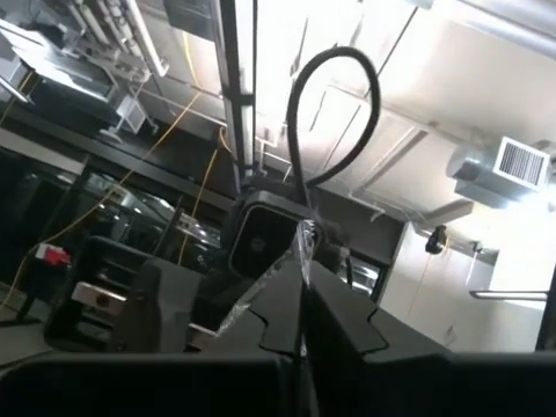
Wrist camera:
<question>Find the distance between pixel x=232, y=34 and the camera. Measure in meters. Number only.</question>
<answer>1.63</answer>
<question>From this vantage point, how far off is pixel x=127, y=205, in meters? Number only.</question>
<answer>4.92</answer>
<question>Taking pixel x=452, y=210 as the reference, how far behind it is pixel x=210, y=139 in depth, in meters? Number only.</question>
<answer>0.87</answer>
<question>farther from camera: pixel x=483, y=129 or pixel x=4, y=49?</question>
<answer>pixel x=4, y=49</answer>
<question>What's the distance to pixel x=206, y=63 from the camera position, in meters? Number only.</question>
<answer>3.59</answer>
